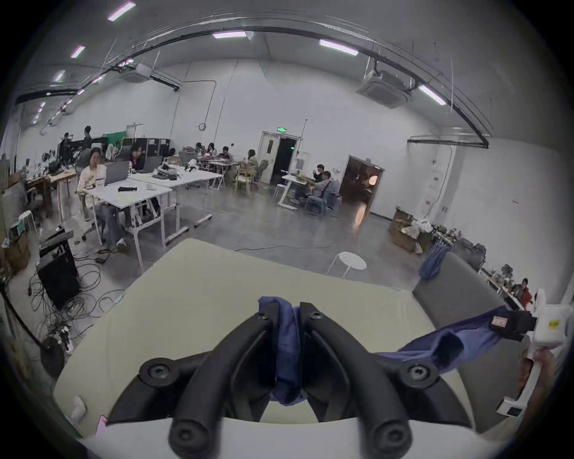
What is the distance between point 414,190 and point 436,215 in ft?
5.032

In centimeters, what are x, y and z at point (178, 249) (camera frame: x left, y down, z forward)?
(76.3, 13.6, 103.6)

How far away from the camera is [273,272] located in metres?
1.108

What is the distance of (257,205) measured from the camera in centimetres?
399.5

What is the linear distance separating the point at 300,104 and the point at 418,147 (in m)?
5.383

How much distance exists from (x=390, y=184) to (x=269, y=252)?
657.6cm

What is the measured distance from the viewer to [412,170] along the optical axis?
590.1cm

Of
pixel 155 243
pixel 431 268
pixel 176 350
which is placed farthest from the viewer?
pixel 155 243

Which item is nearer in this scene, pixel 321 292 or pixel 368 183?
pixel 321 292

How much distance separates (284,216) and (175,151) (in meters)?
6.569

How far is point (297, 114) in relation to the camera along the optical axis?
5.542m

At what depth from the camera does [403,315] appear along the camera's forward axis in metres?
0.927

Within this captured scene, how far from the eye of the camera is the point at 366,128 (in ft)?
18.130

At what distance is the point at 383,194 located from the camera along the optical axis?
6499 mm

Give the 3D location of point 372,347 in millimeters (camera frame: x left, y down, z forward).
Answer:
(-440, 611, 677)

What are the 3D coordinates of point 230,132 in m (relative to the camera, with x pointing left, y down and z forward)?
(2.270, -3.938, 5.894)

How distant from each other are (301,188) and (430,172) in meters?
6.495

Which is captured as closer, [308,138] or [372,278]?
[372,278]

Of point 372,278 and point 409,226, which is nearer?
point 372,278

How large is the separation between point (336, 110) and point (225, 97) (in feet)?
14.808

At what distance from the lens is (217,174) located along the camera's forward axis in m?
2.377

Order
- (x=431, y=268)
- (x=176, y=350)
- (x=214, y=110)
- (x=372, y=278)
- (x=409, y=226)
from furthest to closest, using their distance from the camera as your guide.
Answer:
(x=214, y=110) > (x=409, y=226) > (x=372, y=278) > (x=431, y=268) > (x=176, y=350)

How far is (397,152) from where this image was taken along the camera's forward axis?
18.808 ft
